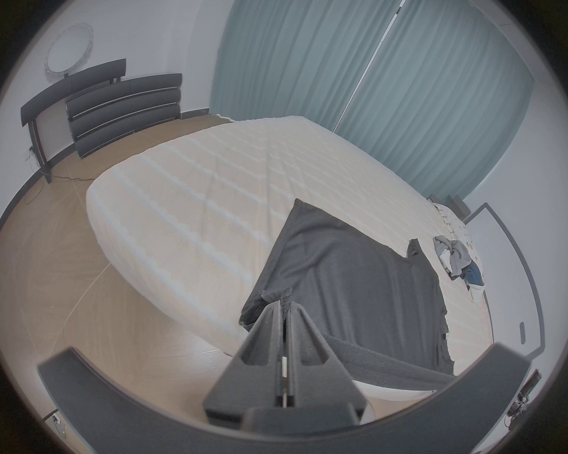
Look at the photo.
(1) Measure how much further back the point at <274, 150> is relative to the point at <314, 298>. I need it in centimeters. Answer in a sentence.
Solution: The point at <274, 150> is farther by 28.5 cm.
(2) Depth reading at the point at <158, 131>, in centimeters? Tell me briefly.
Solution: Maybe 116.5 cm.
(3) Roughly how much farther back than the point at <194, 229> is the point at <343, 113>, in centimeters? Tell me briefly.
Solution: 103.1 cm more distance.
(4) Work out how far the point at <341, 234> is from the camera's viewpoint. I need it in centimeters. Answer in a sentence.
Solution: Its depth is about 34.8 cm.
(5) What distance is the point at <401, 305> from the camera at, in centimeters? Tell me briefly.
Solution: Estimated at 28.0 cm.
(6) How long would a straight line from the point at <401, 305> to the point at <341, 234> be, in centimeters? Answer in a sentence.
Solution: The distance is about 22.7 cm.
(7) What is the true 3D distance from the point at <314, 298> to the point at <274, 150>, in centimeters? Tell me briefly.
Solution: Just about 49.2 cm.
